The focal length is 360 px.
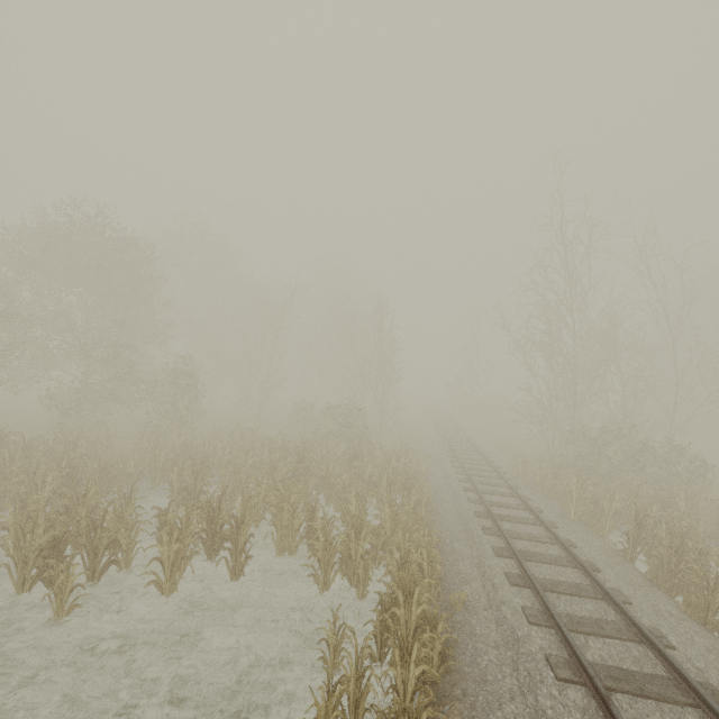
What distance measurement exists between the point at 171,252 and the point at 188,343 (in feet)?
28.6

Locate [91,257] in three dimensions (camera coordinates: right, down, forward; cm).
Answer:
(-1396, -530, 1873)

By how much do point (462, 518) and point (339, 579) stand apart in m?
4.61

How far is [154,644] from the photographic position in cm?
664

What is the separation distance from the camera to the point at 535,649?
6.11 meters

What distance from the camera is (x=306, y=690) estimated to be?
19.8 feet

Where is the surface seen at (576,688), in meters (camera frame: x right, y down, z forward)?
(3.27, 4.95, 5.41)

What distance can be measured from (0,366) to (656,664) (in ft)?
80.2

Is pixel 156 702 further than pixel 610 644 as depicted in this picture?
No

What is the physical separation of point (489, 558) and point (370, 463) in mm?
5703

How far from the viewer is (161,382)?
1853 centimetres

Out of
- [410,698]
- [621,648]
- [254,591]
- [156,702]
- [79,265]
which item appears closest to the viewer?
[410,698]

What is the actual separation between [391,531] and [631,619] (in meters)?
5.21

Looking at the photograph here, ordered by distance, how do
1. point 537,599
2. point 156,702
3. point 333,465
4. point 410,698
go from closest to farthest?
point 410,698, point 156,702, point 537,599, point 333,465

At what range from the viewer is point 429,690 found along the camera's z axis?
212 inches

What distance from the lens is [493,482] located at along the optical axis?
50.5 feet

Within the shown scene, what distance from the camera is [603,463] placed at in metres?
17.5

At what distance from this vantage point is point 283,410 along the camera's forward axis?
113 feet

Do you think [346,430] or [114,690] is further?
[346,430]

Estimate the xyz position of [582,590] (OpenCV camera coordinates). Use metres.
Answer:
(4.91, 5.08, 7.91)

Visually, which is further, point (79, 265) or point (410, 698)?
point (79, 265)

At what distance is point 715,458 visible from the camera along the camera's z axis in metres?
29.0

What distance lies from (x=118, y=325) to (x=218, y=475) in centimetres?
998
